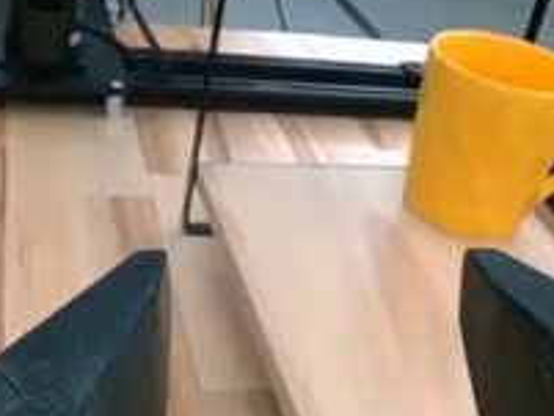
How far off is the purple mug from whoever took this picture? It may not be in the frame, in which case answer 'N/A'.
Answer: N/A
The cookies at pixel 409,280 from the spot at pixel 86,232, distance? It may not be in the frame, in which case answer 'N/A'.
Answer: N/A
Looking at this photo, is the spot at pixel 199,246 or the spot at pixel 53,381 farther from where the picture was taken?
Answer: the spot at pixel 199,246
